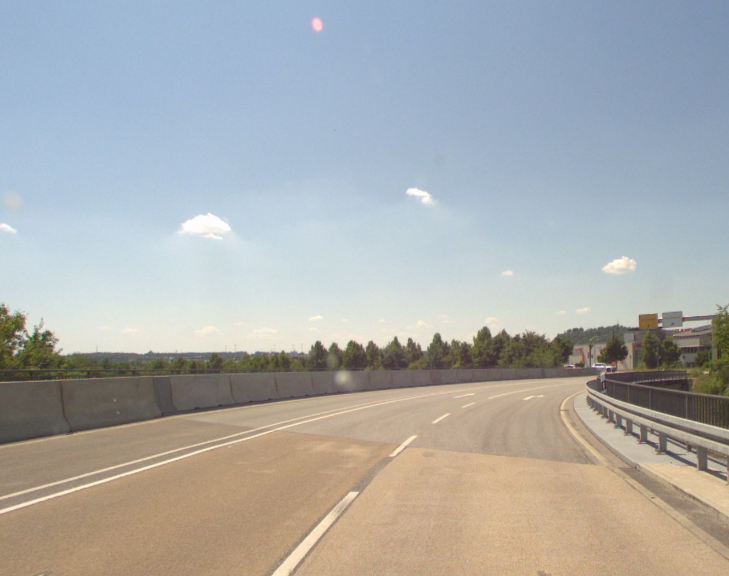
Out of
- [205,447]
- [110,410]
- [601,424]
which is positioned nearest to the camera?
[205,447]

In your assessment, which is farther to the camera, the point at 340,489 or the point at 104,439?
the point at 104,439

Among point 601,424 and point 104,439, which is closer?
point 104,439

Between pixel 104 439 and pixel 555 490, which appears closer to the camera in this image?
pixel 555 490

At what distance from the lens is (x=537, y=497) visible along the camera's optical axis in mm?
6333

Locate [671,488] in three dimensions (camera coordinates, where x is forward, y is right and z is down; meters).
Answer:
(6.42, 3.91, 2.49)

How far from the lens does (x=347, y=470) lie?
838cm

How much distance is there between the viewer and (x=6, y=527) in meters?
5.61

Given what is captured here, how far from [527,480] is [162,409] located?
13.0m

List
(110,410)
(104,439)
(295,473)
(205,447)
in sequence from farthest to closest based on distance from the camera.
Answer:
(110,410)
(104,439)
(205,447)
(295,473)

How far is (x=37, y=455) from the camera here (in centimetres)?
1032

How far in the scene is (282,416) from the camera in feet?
57.2

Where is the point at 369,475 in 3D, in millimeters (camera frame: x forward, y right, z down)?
(8008, 106, 2715)

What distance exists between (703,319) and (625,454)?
69283 mm

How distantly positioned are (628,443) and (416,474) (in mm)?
4788

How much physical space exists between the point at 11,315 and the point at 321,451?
44.3 feet

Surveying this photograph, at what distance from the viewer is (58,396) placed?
13.9 m

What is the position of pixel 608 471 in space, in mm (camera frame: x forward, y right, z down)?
(7771, 3685, 2705)

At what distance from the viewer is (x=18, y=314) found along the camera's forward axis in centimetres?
1977

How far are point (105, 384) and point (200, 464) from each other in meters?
7.61

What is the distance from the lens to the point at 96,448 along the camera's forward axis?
11.2 m

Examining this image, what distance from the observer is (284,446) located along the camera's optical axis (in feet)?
36.3

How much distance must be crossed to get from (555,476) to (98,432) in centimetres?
1083
